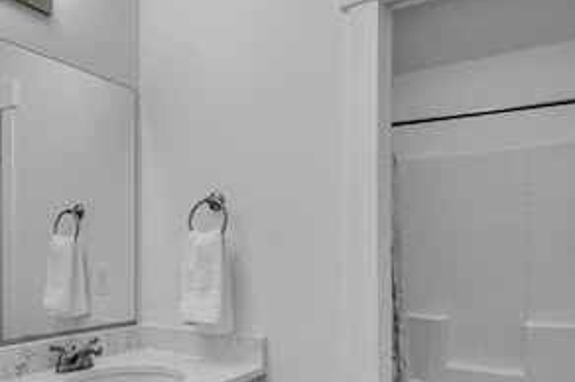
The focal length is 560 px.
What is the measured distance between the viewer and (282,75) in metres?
1.93

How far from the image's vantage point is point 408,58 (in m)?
3.35

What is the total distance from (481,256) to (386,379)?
1.84 meters

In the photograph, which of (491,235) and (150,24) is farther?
(491,235)

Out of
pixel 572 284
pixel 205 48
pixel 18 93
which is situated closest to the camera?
pixel 18 93

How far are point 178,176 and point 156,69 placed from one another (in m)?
0.44

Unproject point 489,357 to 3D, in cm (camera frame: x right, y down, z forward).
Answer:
(108, 94, 332)

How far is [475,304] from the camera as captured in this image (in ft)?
11.1

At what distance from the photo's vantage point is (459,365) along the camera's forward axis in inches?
132

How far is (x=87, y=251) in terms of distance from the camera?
1.93 metres

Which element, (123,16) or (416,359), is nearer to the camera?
(123,16)

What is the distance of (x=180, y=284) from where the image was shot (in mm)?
1960

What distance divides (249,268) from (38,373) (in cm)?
78

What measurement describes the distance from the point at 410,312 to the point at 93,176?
2.21 m

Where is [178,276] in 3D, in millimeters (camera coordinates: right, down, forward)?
(-413, 321, 2051)

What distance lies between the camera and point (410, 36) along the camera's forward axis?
3029mm

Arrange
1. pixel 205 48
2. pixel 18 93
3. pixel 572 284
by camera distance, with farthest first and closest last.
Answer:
pixel 572 284 → pixel 205 48 → pixel 18 93

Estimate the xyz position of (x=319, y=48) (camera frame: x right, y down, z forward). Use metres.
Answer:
(0.08, -0.43, 1.87)

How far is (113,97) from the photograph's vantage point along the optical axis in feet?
6.88

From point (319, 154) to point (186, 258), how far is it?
0.56 meters

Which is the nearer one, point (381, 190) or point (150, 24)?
point (381, 190)

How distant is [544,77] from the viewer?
10.8 feet

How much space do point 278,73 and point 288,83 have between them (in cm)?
5
